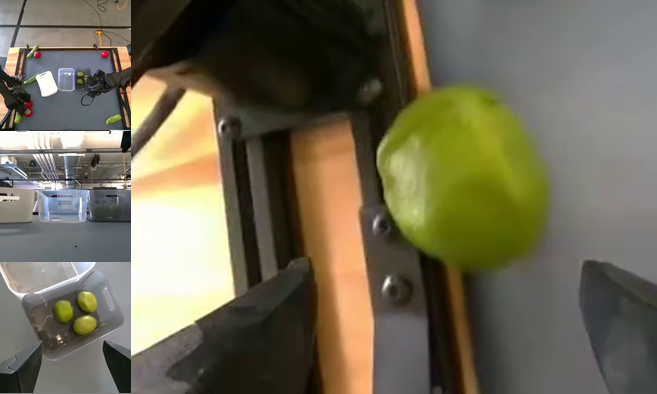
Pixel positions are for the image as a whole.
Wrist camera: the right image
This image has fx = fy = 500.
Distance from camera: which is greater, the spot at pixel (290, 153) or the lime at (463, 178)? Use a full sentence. Between the spot at pixel (290, 153) and the lime at (463, 178), the object deeper in the scene is the spot at pixel (290, 153).
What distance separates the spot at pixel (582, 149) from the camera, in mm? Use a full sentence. The spot at pixel (582, 149) has a depth from the camera of 155 mm.
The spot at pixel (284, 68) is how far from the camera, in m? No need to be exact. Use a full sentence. The range from the camera to the spot at pixel (284, 68) is 0.14 m.
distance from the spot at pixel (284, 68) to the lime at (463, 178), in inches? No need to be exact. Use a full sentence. Going straight from the spot at pixel (284, 68) to the lime at (463, 178) covers 2 in.
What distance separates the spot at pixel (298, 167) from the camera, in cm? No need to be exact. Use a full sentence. The camera sees the spot at pixel (298, 167) at a depth of 18 cm.
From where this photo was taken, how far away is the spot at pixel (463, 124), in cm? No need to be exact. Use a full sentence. From where the picture was taken, the spot at pixel (463, 124) is about 14 cm away.
